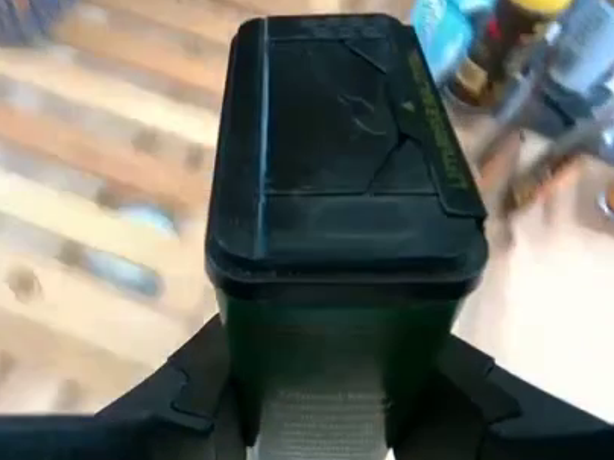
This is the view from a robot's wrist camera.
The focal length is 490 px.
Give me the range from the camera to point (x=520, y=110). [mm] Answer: Approximately 469 mm
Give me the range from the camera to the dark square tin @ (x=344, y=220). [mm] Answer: Approximately 61 mm
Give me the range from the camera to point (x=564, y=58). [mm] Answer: Approximately 435 mm
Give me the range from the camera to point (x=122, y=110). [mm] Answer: Approximately 189 mm
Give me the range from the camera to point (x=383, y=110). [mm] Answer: Approximately 74 mm
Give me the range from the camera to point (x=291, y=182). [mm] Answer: Approximately 64 mm
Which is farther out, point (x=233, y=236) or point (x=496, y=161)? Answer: Point (x=496, y=161)
